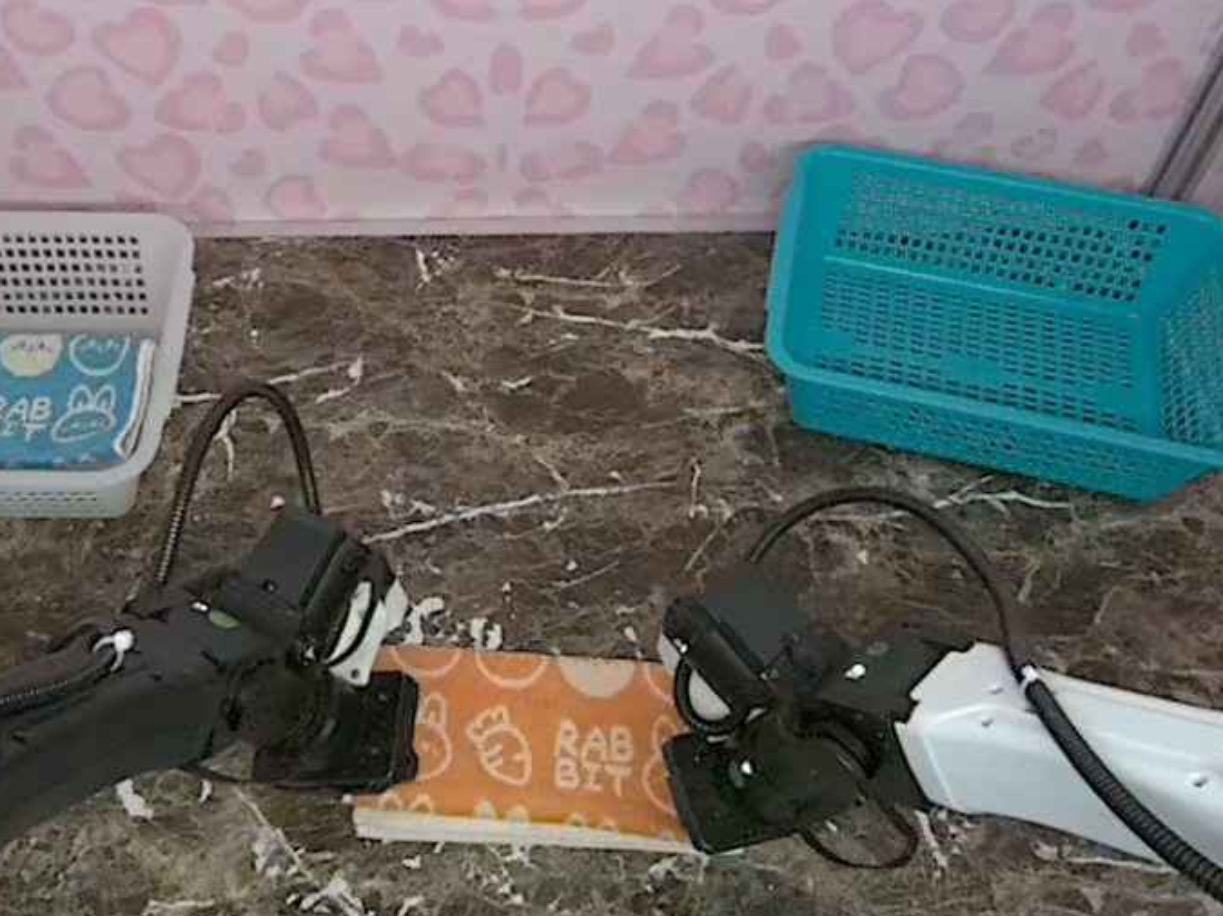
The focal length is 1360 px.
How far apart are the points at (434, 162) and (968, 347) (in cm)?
48.5
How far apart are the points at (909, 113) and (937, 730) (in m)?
0.710
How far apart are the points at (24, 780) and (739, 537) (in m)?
0.634
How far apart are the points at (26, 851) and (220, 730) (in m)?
0.307
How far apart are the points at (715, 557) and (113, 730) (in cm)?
55.8
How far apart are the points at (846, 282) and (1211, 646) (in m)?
0.403
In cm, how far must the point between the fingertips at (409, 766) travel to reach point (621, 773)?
14.0
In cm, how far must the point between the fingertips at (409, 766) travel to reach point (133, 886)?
18.9
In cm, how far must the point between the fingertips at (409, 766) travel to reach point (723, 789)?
21.0
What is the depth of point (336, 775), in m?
0.790
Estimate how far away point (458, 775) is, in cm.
88.7
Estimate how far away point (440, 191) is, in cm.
123.7
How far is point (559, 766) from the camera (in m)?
0.895
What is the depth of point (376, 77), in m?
1.149
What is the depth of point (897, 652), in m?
0.652
